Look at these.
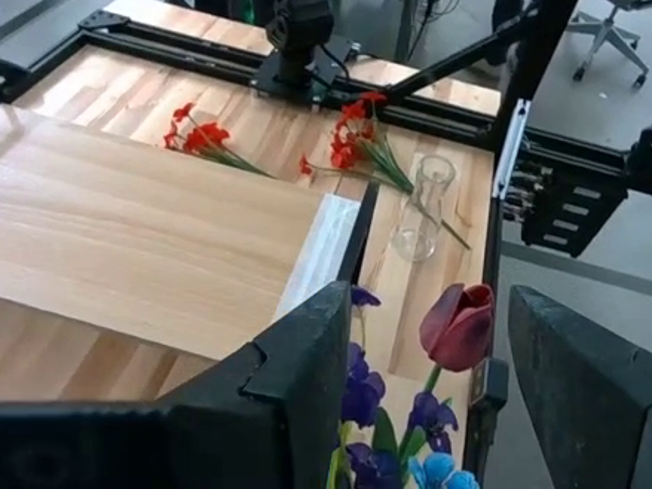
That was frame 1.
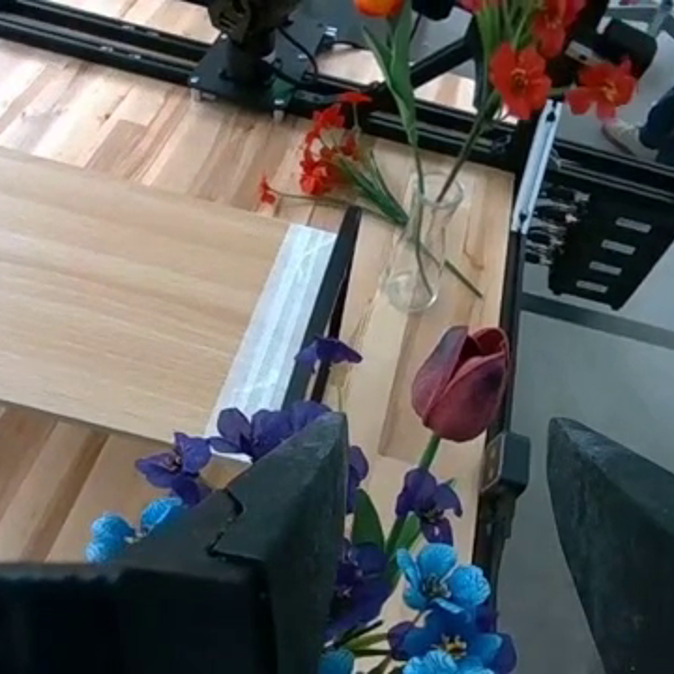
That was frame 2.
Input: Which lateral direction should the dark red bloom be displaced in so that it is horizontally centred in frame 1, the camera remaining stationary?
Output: left
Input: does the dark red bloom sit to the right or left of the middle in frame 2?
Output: right
